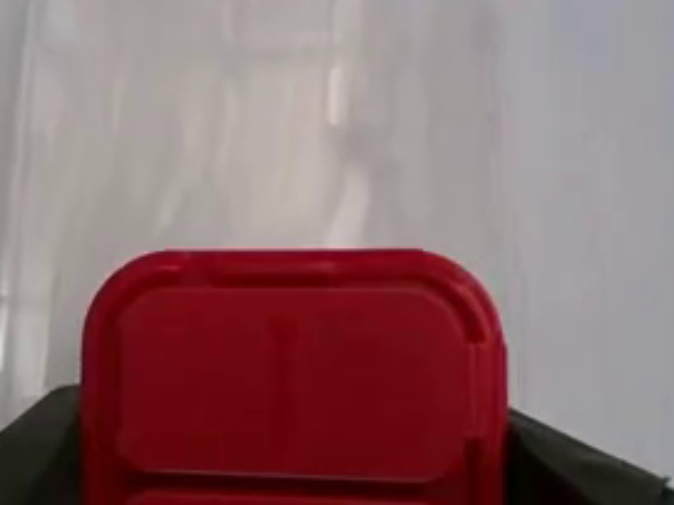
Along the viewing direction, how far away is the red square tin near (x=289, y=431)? roughly 87 millimetres
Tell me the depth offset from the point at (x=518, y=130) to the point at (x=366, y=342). roughly -127 millimetres
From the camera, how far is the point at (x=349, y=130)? roughly 211 millimetres
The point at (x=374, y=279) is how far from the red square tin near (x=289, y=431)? roughly 19 millimetres
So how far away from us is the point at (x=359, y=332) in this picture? roughly 90 millimetres
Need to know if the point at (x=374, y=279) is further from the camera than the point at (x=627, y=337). nope
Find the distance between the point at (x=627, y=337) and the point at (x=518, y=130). roughly 57 millimetres
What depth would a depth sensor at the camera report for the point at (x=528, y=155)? roughly 216 millimetres
